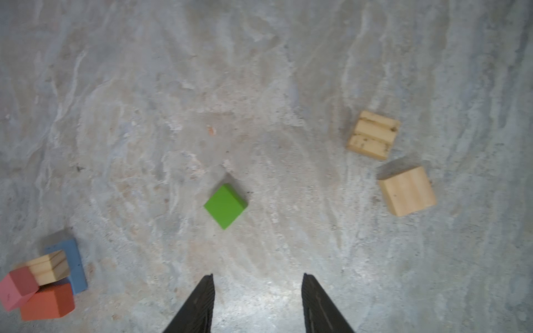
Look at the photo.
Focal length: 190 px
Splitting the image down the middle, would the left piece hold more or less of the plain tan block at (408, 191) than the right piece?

less

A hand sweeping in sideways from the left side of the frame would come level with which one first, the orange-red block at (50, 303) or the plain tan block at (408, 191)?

the orange-red block

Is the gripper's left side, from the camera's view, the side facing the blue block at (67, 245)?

yes

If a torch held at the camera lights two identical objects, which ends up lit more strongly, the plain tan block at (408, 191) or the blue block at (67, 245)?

the plain tan block

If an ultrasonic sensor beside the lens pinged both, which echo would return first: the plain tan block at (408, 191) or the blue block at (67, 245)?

the plain tan block

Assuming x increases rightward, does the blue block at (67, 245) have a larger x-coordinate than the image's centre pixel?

no

